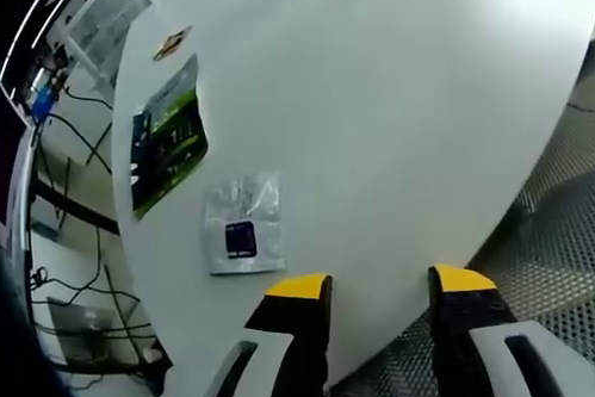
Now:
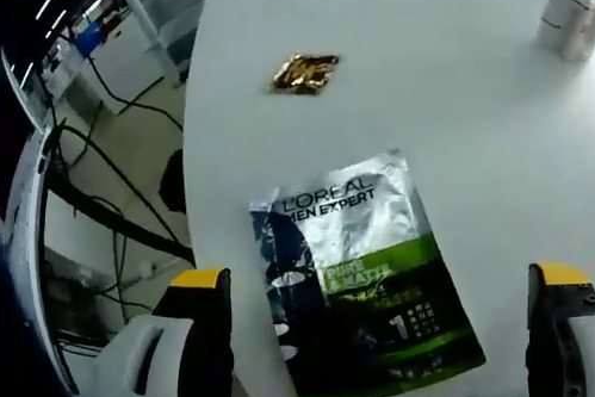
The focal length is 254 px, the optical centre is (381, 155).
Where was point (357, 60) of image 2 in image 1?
[198, 24]
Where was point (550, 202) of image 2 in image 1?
[283, 42]
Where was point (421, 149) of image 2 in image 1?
[211, 50]
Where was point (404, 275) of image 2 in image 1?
[183, 109]
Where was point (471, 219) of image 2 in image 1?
[224, 71]
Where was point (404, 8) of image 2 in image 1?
out of view
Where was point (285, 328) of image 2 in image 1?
[136, 166]
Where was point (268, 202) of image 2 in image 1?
[143, 109]
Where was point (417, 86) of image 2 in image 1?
[223, 22]
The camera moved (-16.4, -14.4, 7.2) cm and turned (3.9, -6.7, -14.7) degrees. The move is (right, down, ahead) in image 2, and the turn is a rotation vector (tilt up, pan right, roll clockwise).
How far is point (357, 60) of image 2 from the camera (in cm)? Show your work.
Same point in image 1: (198, 24)
Lens distortion: too large to triangulate
Estimated depth: about 24.5 cm
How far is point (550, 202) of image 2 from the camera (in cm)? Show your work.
Same point in image 1: (283, 42)
Lens distortion: too large to triangulate
Estimated depth: about 15.5 cm
